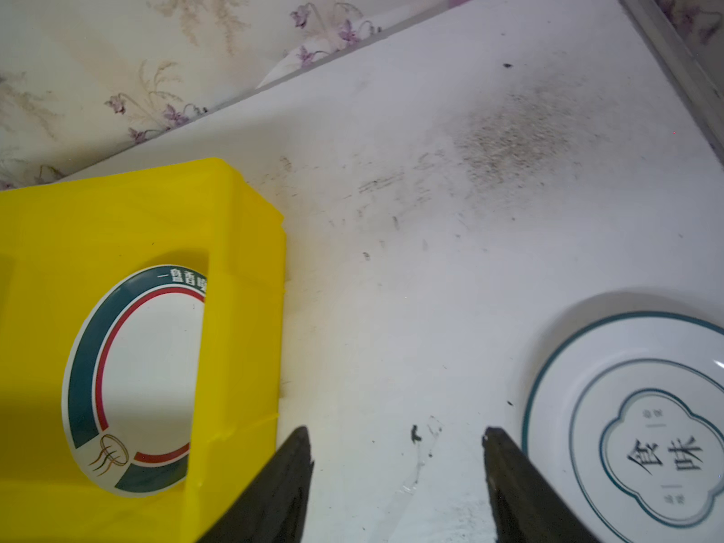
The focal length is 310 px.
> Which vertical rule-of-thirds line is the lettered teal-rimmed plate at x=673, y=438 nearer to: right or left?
right
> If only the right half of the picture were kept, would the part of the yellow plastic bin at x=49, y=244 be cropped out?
yes
